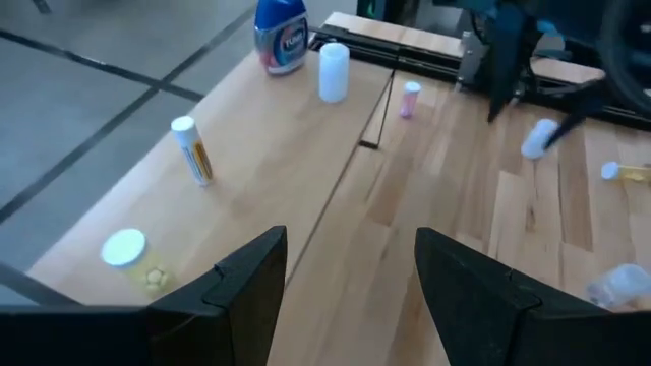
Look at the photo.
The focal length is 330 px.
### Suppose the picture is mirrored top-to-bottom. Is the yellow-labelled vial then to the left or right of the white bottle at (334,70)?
Left

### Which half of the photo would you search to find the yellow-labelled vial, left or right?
Left

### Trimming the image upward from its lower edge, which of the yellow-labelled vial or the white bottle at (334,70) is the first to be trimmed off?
The yellow-labelled vial

